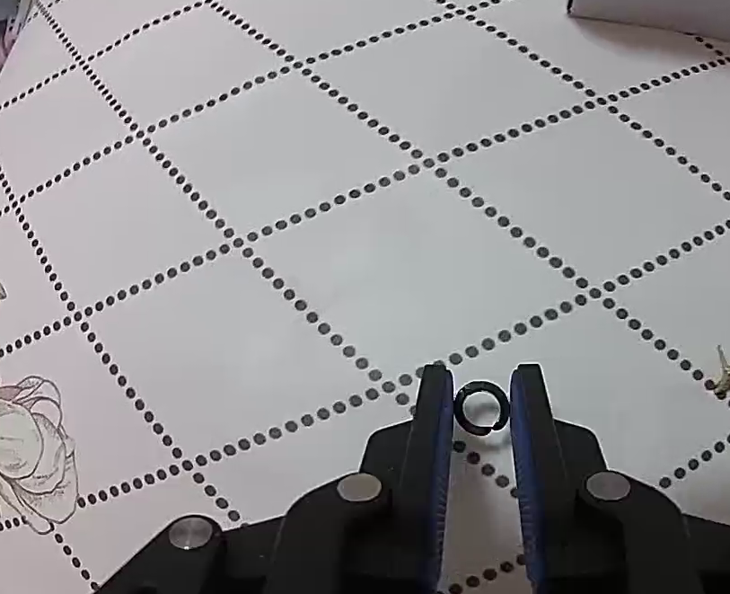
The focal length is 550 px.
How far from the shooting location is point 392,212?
0.161 metres

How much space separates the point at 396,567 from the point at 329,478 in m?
0.077

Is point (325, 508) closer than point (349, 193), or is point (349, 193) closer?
point (325, 508)

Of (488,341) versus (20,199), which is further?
(20,199)

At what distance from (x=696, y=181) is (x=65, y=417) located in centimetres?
21.6

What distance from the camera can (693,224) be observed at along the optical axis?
146 millimetres

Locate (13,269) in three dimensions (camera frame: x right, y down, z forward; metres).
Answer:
(-0.133, -0.006, 0.176)

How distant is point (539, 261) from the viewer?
15.0cm

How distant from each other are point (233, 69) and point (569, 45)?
12.2 centimetres

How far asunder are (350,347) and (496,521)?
0.061 m

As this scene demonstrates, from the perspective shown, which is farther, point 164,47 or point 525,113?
point 164,47

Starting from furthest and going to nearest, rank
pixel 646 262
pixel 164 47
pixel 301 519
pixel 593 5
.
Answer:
pixel 164 47 > pixel 593 5 > pixel 646 262 > pixel 301 519

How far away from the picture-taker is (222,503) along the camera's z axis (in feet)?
0.471

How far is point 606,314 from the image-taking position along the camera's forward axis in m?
0.143

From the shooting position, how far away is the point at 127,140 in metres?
0.183

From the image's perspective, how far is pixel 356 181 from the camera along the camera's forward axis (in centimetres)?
16.5

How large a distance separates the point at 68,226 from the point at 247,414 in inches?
3.79

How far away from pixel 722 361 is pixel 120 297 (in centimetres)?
18.3

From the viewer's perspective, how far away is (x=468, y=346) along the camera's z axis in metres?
0.146

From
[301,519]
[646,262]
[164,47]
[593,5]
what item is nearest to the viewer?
[301,519]

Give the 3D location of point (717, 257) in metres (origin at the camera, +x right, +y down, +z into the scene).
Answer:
(0.105, -0.010, 0.141)

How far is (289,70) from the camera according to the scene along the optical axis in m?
0.182

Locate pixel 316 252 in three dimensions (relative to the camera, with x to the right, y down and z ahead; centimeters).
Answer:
(-1.4, -1.3, 16.0)
